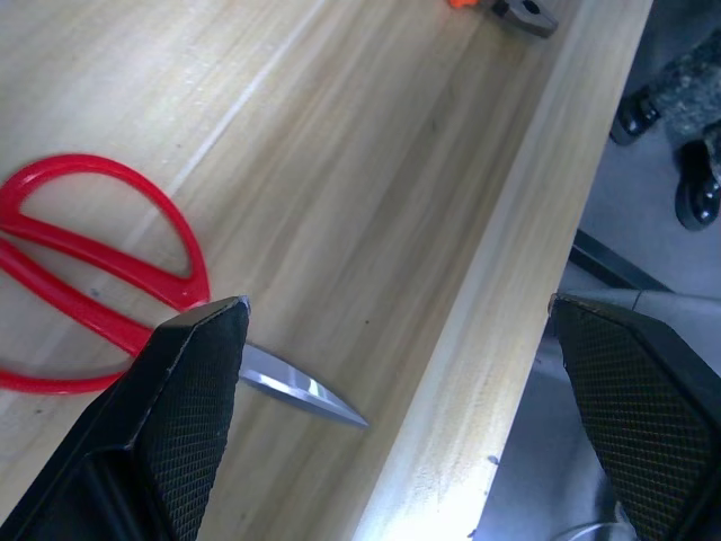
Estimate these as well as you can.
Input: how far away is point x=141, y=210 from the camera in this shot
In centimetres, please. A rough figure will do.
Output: 18
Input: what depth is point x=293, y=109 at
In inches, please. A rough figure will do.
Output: 8
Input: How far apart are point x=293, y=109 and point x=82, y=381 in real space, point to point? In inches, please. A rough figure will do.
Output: 6
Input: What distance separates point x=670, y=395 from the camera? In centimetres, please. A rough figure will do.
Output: 6
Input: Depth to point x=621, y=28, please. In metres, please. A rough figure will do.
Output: 0.31
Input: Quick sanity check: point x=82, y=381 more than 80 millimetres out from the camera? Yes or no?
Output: Yes
